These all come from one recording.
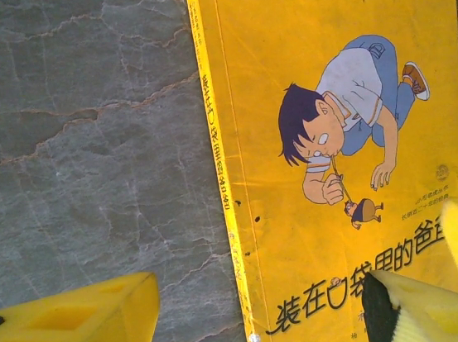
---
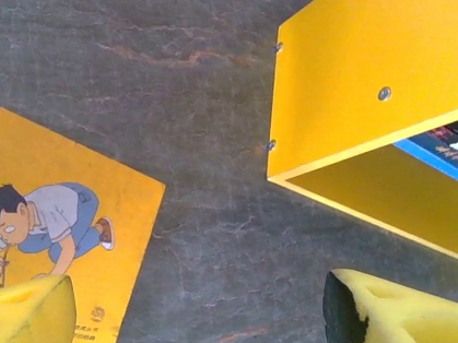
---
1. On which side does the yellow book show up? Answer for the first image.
Right.
